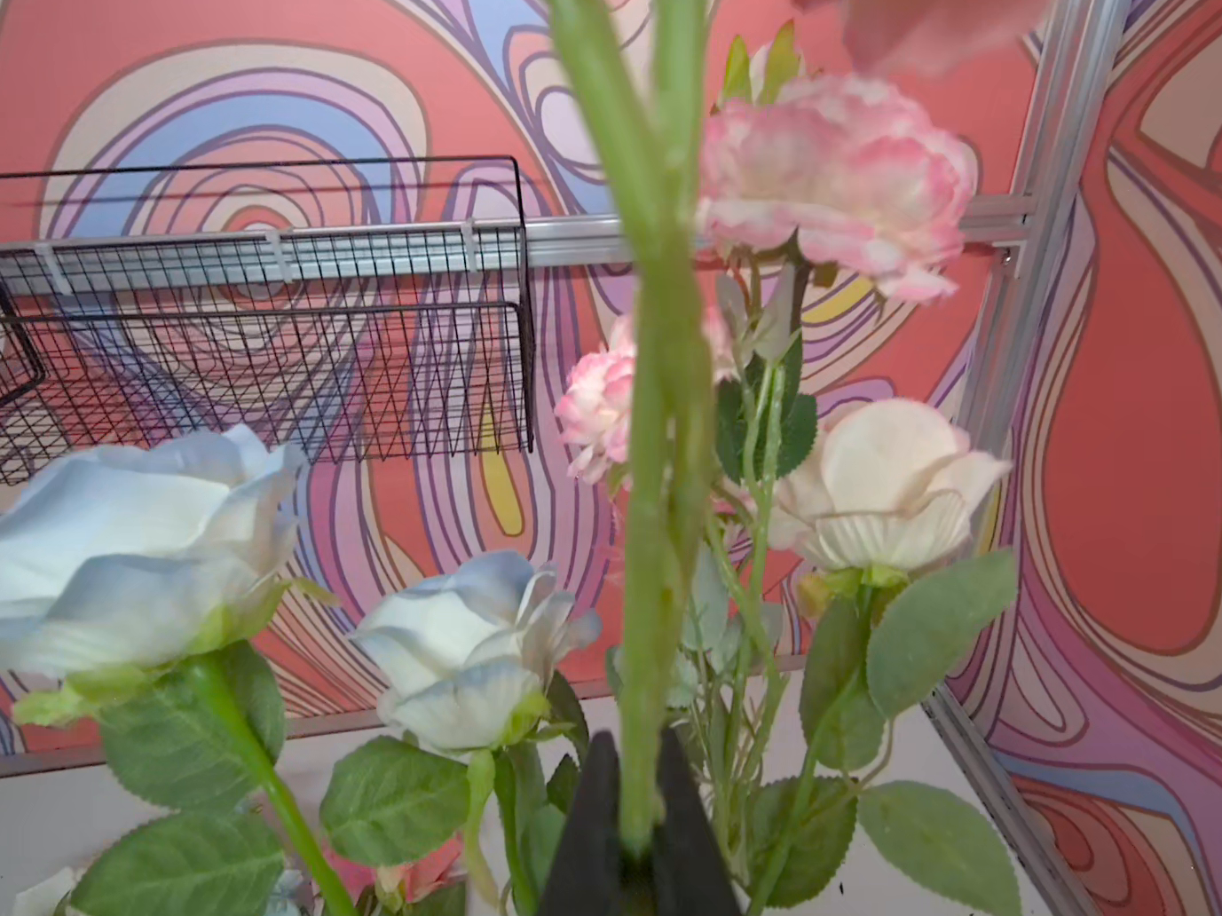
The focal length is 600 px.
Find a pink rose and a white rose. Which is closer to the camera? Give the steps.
Pink rose: pixel (834, 166), depth ≈ 14.2 cm
White rose: pixel (887, 487), depth ≈ 18.6 cm
Depths: 14.2 < 18.6
Closer to the camera: pink rose
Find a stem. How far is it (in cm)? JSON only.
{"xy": [208, 676], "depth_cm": 15.7}
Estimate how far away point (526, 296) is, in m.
0.448
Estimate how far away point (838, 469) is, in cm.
18.9
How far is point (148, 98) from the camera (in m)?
0.418
